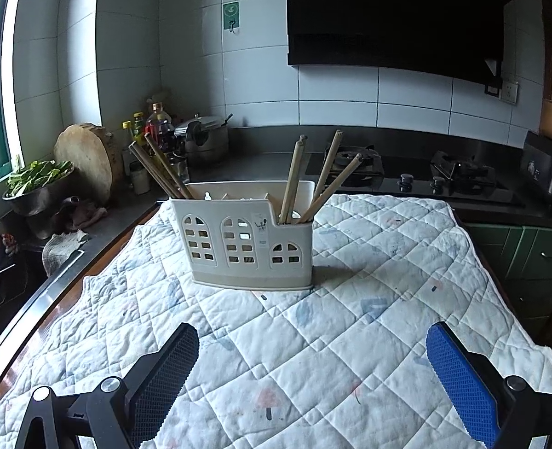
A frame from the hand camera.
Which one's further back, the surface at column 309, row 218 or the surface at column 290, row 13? the surface at column 290, row 13
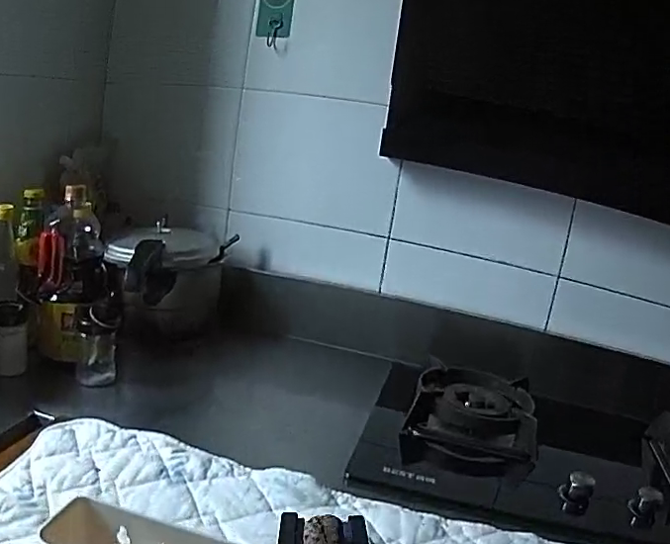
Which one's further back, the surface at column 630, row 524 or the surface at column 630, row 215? the surface at column 630, row 215
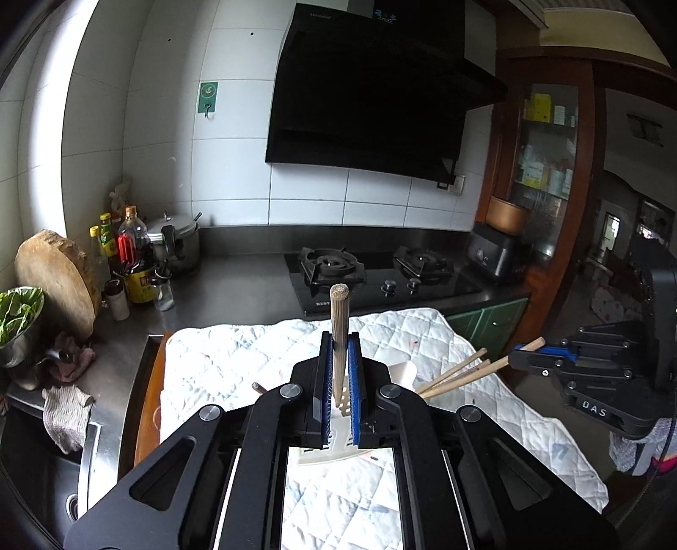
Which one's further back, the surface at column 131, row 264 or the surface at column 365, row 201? the surface at column 365, row 201
